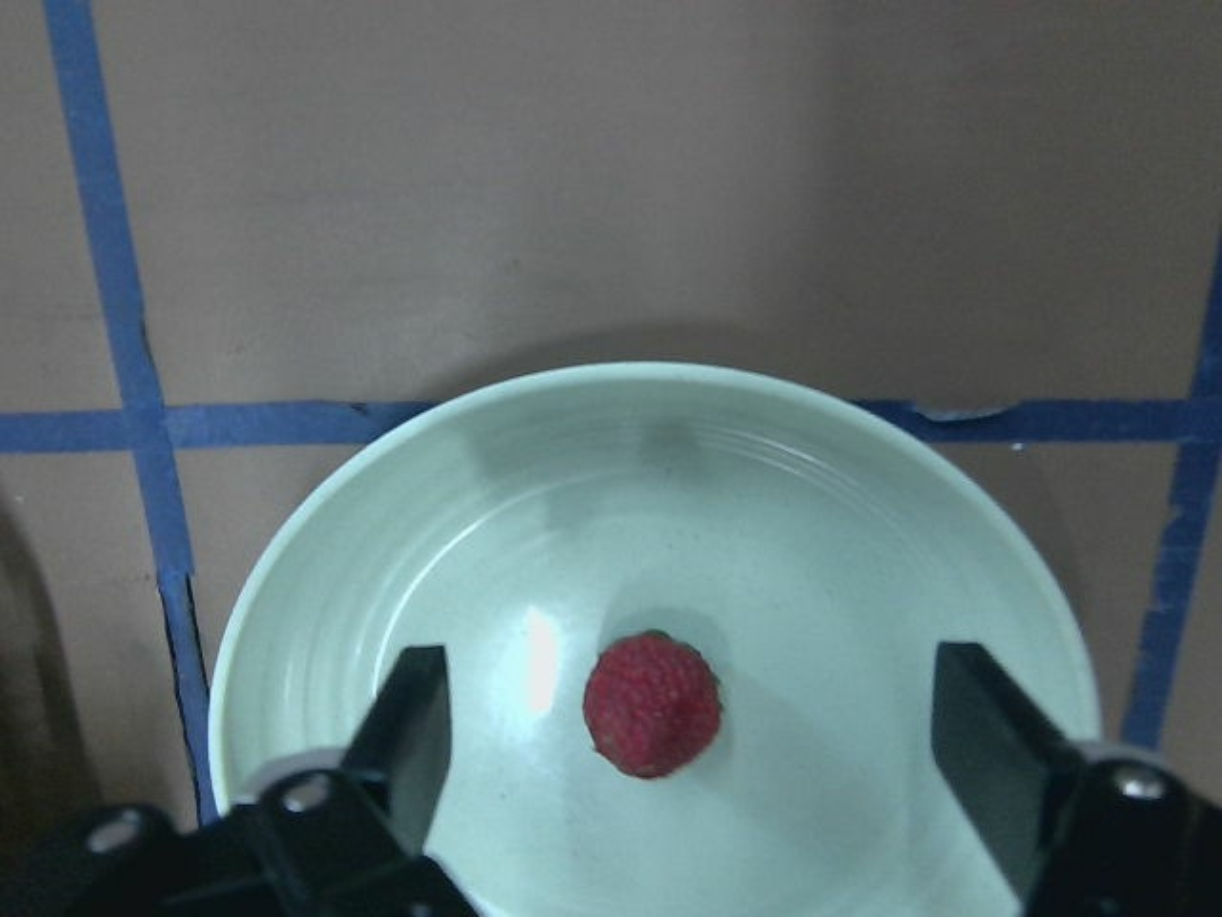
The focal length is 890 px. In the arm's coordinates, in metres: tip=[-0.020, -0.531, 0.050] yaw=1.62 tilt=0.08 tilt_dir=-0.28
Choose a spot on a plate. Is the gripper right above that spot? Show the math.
Plate: at (558, 514)
Going straight down, the gripper lands at: (686, 569)
Offset right in the image: about -0.029 m
Offset up in the image: about 0.014 m
Image right, in the arm's axes = (cos(yaw), sin(yaw)) = (cos(1.62), sin(1.62)) = (-0.049, 0.999)
Image up, in the arm's axes = (-sin(yaw), cos(yaw)) = (-0.999, -0.049)
Move = offset right * image right + offset up * image up = -0.029 * (-0.049, 0.999) + 0.014 * (-0.999, -0.049) = (-0.013, -0.030) m
New position = tip + move = (-0.020, -0.531) + (-0.013, -0.030) = (-0.033, -0.561) m
Length of the move = sqrt((-0.013)^2 + (-0.030)^2) = 0.033 m
Lined up (within 0.02 m)? 0.033 >= 0.02, so no
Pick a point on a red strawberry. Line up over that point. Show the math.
Red strawberry: at (652, 707)
Going straight down, the gripper lands at: (686, 569)
Offset right in the image: about -0.008 m
Offset up in the image: about -0.027 m
Image right, in the arm's axes = (cos(yaw), sin(yaw)) = (cos(1.62), sin(1.62)) = (-0.049, 0.999)
Image up, in the arm's axes = (-sin(yaw), cos(yaw)) = (-0.999, -0.049)
Move = offset right * image right + offset up * image up = -0.008 * (-0.049, 0.999) + (-0.027) * (-0.999, -0.049) = (0.027, -0.007) m
New position = tip + move = (-0.020, -0.531) + (0.027, -0.007) = (0.007, -0.538) m
Length of the move = sqrt(0.027^2 + (-0.007)^2) = 0.028 m
Already lined up (within 0.02 m)? 0.028 >= 0.02, so no
